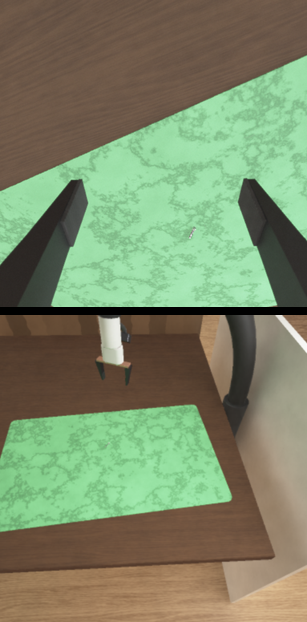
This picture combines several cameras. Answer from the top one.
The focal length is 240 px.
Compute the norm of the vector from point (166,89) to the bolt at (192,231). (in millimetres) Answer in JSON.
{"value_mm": 185}
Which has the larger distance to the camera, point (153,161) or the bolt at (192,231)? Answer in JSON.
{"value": "bolt at (192,231)"}
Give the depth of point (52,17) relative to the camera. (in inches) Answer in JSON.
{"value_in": 6.9}
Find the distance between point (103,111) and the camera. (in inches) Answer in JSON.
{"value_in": 8.5}
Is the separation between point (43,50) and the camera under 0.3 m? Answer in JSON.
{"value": true}
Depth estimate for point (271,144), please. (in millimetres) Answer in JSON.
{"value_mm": 224}
